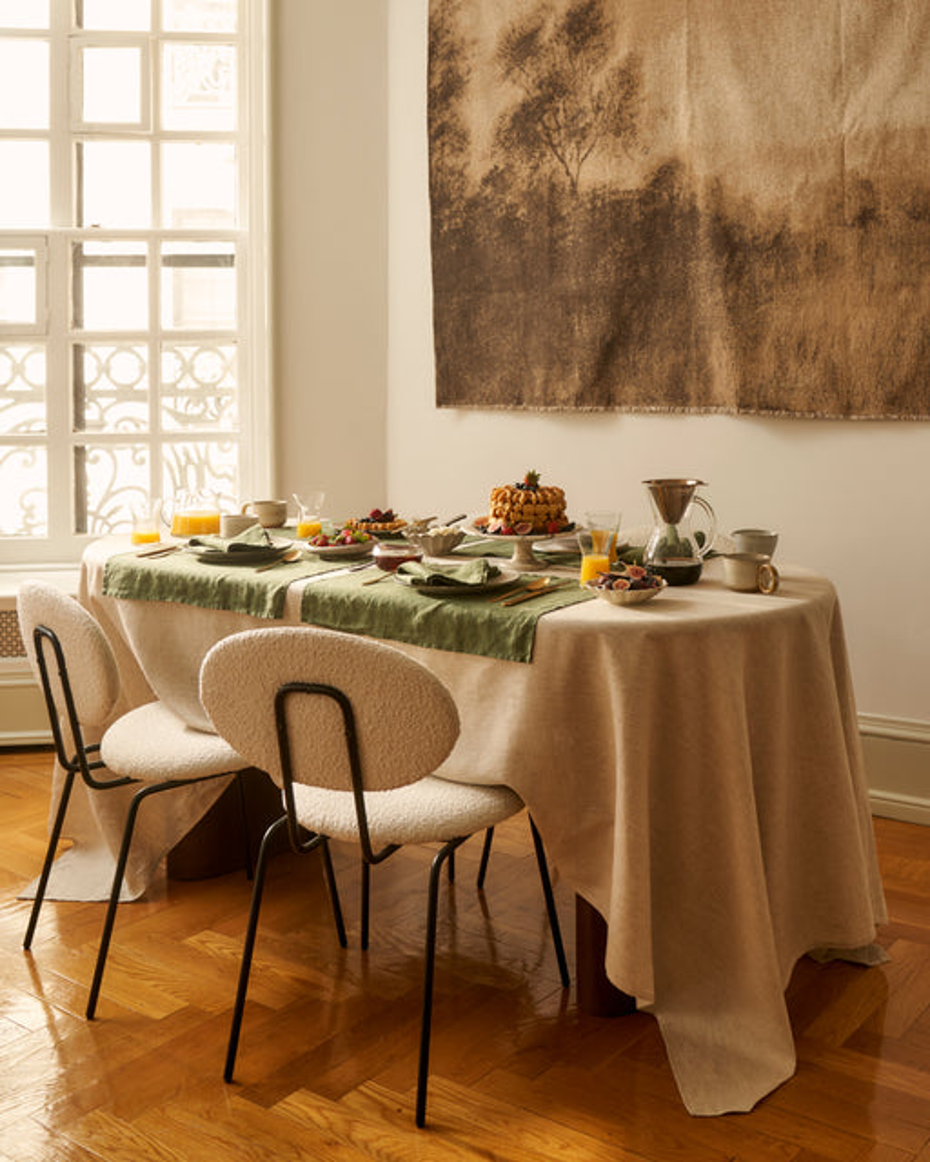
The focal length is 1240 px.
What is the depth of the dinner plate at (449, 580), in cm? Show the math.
Endpoints: (394, 579), (521, 581)
True size ≈ 24.1 cm
Size in the image = √((521 − 394)² + (581 − 579)²) = 127 px
Depth = focal length × true size ÷ size in the image = 1240 × 24.1 ÷ 127 = 235.3 cm
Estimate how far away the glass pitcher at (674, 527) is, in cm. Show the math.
Endpoints: (679, 478), (679, 586)
True size ≈ 21.4 cm
Size in the image = 586 − 478 = 108 px
Depth = focal length × true size ÷ size in the image = 1240 × 21.4 ÷ 108 = 245.7 cm
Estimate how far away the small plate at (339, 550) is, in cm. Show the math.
Endpoints: (304, 551), (373, 549)
True size ≈ 15.6 cm
Size in the image = √((373 − 304)² + (551 − 549)²) = 69 px
Depth = focal length × true size ÷ size in the image = 1240 × 15.6 ÷ 69 = 280.3 cm
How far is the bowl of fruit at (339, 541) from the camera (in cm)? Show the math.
Endpoints: (306, 545), (374, 542)
True size ≈ 15.5 cm
Size in the image = √((374 − 306)² + (545 − 542)²) = 68 px
Depth = focal length × true size ÷ size in the image = 1240 × 15.5 ÷ 68 = 282.6 cm
